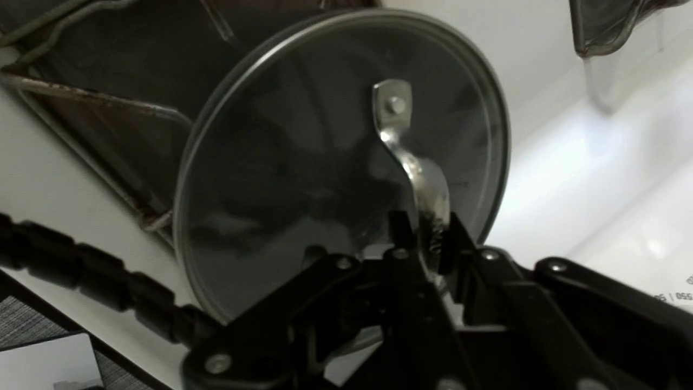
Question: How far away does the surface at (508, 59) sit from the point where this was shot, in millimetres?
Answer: 347 mm

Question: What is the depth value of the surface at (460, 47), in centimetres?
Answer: 17.9 cm

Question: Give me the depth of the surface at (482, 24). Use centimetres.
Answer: 32.2 cm

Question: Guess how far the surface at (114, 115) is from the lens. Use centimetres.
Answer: 24.0 cm

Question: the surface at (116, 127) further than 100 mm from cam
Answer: yes

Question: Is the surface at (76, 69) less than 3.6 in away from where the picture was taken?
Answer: no

